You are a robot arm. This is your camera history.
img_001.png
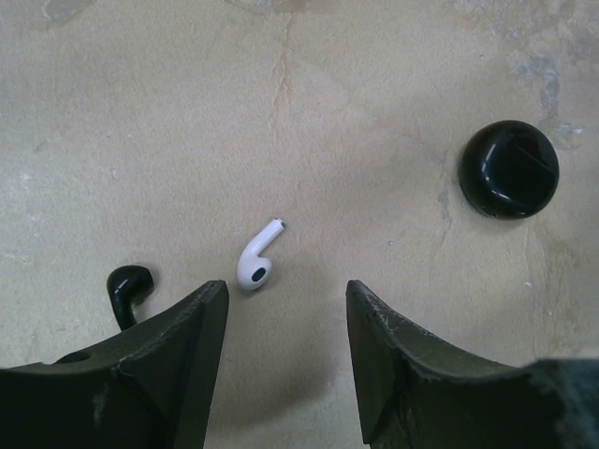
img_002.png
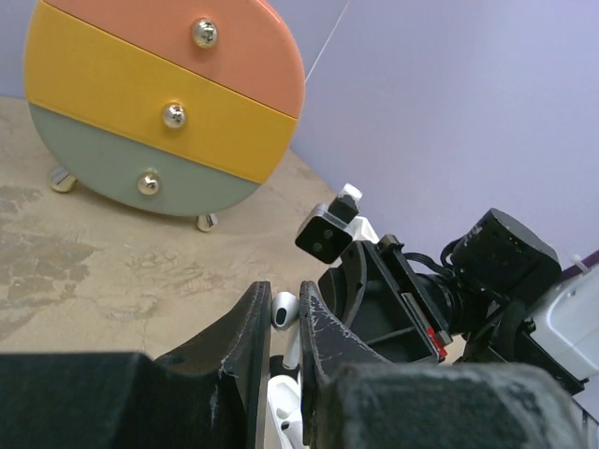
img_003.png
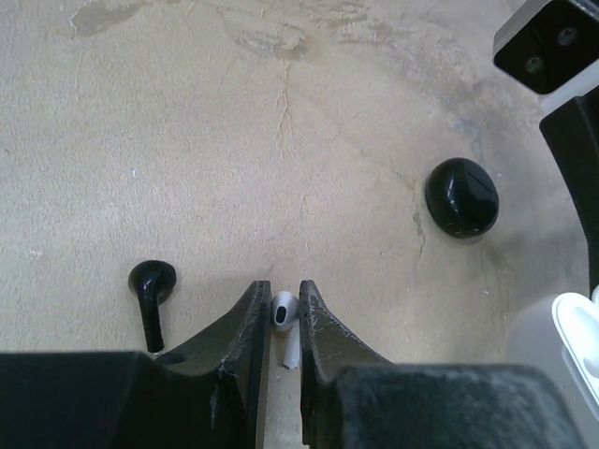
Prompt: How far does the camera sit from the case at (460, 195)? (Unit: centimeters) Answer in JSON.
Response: {"result_cm": 21.1}

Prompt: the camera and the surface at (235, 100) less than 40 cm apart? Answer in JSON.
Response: {"result": true}

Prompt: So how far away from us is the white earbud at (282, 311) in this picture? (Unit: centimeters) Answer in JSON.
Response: {"result_cm": 14.7}

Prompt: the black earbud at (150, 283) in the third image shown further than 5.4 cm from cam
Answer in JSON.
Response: {"result": true}

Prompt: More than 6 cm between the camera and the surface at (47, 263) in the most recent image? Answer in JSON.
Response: {"result": true}

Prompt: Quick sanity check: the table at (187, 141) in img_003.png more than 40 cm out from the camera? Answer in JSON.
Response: {"result": false}

